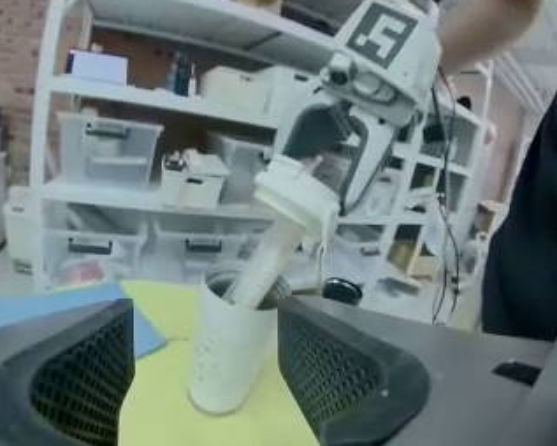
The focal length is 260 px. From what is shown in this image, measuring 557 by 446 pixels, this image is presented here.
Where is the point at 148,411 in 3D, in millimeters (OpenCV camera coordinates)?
(-134, 228, 264)

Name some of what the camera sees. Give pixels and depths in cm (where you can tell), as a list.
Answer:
- bottle (229,346): 23.1 cm
- lid (296,192)

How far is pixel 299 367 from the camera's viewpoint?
0.323 feet

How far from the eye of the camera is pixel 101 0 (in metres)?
0.728

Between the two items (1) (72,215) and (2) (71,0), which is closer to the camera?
(2) (71,0)

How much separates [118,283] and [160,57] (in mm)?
1473

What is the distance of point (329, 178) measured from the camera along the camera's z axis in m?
1.443

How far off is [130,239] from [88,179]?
32.4cm

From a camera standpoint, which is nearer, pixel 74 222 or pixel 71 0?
pixel 71 0

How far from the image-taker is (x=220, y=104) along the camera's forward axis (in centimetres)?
99.2

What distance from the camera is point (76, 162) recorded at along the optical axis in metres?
0.842

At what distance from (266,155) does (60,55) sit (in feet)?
4.417

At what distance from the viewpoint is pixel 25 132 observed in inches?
42.12

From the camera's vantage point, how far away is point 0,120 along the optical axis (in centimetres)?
95.2

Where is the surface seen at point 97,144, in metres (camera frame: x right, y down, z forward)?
(-0.695, -0.290, 0.844)

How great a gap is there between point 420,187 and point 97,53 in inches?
99.61

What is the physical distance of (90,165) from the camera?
2.890ft

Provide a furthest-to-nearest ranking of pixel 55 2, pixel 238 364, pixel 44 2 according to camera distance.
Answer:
1. pixel 44 2
2. pixel 55 2
3. pixel 238 364
